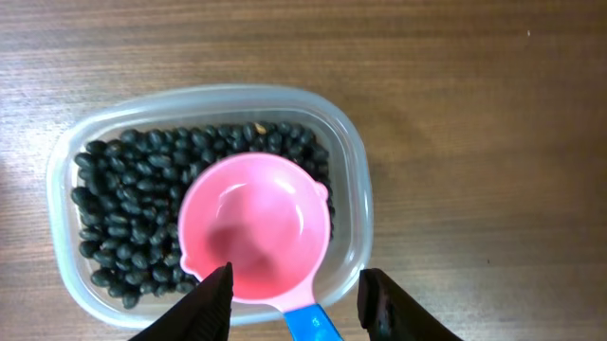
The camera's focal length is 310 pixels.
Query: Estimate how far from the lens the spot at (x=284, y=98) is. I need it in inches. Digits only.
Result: 5.9
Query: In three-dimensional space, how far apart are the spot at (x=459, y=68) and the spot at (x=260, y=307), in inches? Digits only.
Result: 8.3
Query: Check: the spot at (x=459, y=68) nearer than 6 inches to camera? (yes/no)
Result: no
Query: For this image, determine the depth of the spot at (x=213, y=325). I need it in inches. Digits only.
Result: 3.0
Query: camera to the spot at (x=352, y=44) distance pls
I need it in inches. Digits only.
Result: 8.7
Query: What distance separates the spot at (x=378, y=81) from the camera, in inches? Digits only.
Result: 8.8
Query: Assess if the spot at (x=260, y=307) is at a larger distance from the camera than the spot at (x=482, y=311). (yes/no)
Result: no
